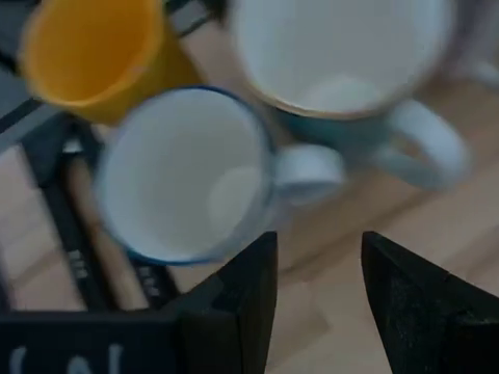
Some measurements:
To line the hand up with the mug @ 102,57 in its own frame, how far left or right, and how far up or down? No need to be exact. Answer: left: 0.14 m, up: 0.06 m
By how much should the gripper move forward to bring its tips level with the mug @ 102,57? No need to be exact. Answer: ~0.15 m
